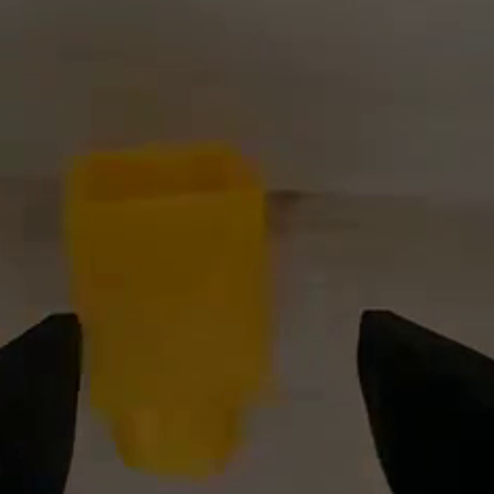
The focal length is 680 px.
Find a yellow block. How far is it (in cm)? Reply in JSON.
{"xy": [162, 303], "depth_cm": 11.4}
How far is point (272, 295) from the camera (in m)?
0.15
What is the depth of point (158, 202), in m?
0.11
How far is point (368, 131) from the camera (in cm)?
14.0
